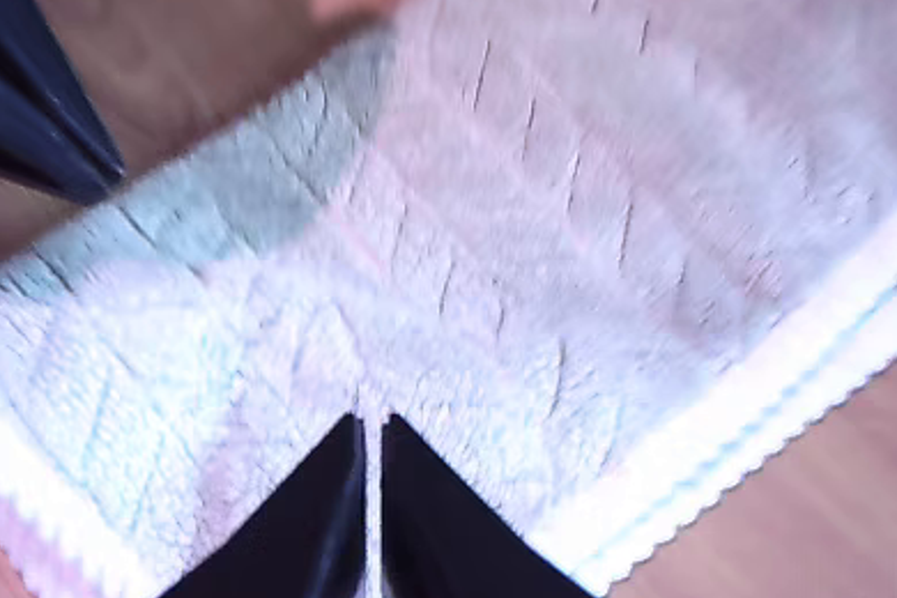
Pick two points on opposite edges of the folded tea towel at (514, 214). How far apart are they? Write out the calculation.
Actual span ≈ 14.0 cm
Edges: (388, 26), (710, 505)
Apparent span = √((710 - 388)² + (505 - 26)²) = 577 px
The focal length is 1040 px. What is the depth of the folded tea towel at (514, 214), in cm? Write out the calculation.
Distance = focal length × actual span / apparent span = 1040 × 14.0 / 577 = 25.2 cm
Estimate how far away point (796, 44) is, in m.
0.265
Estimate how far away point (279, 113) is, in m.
0.263
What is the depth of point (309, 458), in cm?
11.6
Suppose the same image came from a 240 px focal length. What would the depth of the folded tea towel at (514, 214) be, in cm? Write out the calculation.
Distance = focal length × actual span / apparent span = 240 × 14.0 / 577 = 5.8 cm
